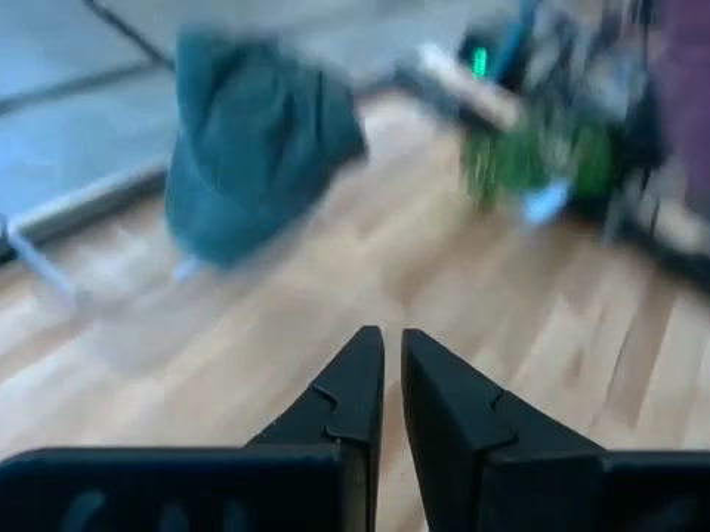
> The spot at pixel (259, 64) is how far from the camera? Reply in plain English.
Approximately 41.4 cm.
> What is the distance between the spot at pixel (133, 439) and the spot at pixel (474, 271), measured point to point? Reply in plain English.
My estimate is 41.8 cm.
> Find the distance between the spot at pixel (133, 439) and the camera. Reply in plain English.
It's roughly 36.7 cm from the lens.
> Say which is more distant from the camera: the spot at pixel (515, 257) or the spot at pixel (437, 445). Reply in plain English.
The spot at pixel (515, 257) sits farther back.
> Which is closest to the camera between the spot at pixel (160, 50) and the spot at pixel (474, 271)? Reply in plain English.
The spot at pixel (474, 271) is closer to the camera.
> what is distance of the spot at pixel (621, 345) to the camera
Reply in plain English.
That's 59.7 cm.
